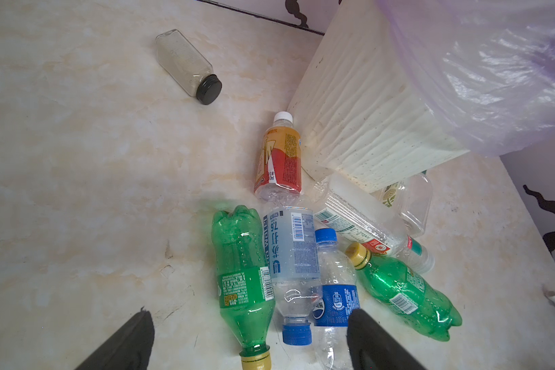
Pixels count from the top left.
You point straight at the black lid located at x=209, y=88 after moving 2.2 in to the left and 2.7 in up.
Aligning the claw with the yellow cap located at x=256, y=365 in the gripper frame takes 0.4 in to the right and 5.8 in down.
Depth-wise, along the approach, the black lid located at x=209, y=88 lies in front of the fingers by 12.0 in.
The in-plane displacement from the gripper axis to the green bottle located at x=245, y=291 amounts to 0.1 in to the left and 3.6 in down.
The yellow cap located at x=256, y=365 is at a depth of 8.7 in.
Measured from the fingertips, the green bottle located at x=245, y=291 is 5.3 in away.
